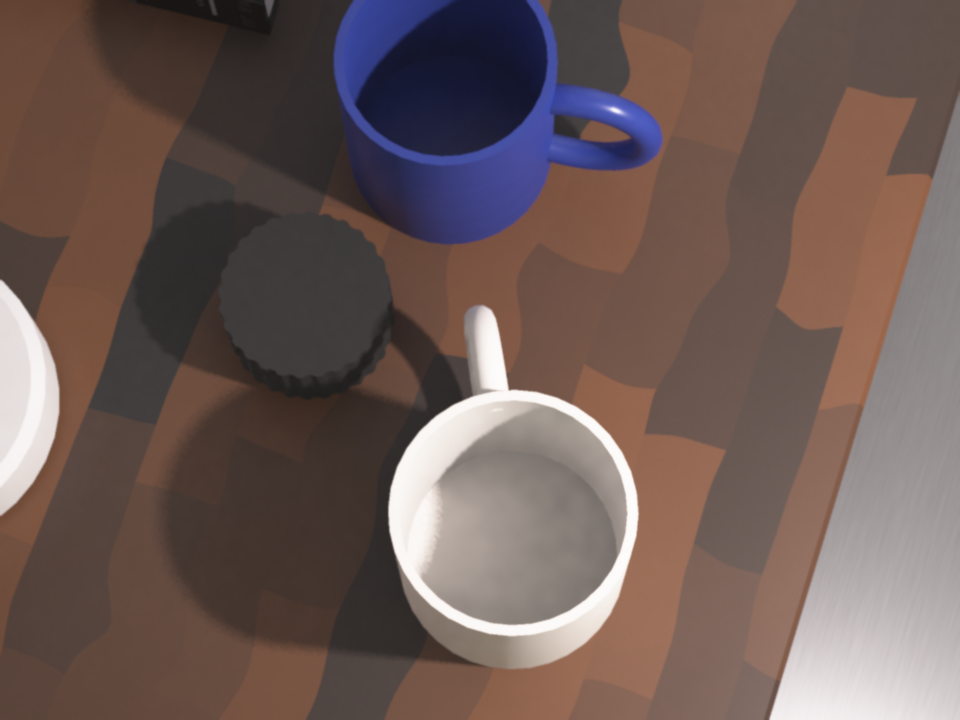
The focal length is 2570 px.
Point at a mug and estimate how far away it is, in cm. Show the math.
Pixel: (465, 106)
Opposite edges: (343, 122), (657, 122)
Apparent span = 657 − 343 = 314 px
Actual span ≈ 10.1 cm
Distance = focal length × actual span / apparent span = 2570 × 10.1 / 314 = 82.7 cm
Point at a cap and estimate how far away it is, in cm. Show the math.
Pixel: (307, 305)
Opposite edges: (281, 217), (333, 393)
Apparent span = √((333 − 281)² + (393 − 217)²) = 184 px
Actual span ≈ 6.2 cm
Distance = focal length × actual span / apparent span = 2570 × 6.2 / 184 = 86.6 cm
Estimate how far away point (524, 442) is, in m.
0.849
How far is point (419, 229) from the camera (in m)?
0.875
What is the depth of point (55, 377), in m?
0.868
